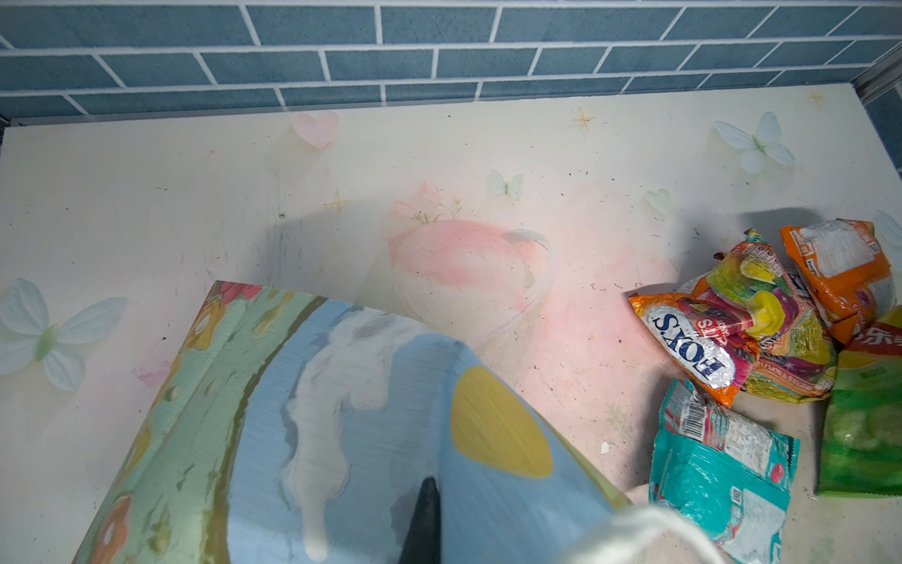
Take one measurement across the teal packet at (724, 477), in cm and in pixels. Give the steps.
Actual span ≈ 13.4 cm
Edges: (655, 441), (786, 510)
Span in pixels = √((786 − 655)² + (510 − 441)²) = 148 px
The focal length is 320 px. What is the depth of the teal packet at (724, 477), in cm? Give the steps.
Depth = focal length × actual span / span in pixels = 320 × 13.4 / 148 = 29.0 cm
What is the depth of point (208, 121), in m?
0.36
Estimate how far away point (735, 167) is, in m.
0.42
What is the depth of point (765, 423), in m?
0.34
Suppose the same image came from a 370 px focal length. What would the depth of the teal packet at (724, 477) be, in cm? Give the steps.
Depth = focal length × actual span / span in pixels = 370 × 13.4 / 148 = 33.5 cm
